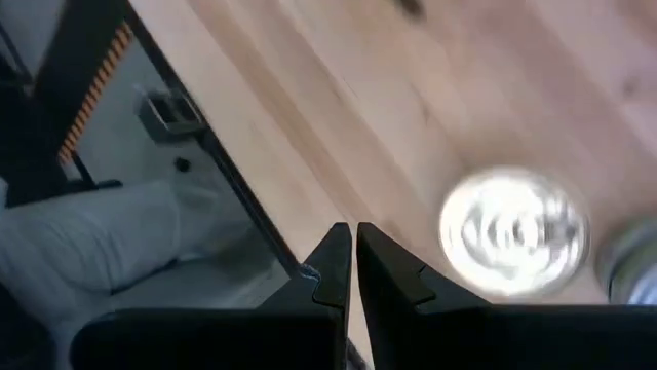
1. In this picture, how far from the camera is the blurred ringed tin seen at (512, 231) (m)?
0.224 m
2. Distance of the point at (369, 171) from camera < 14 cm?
nope
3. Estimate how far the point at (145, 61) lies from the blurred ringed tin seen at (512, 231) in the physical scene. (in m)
0.407 m
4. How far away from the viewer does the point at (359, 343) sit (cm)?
32.7 cm
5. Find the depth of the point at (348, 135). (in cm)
28.8 cm
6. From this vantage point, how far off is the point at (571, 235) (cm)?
22.9 cm
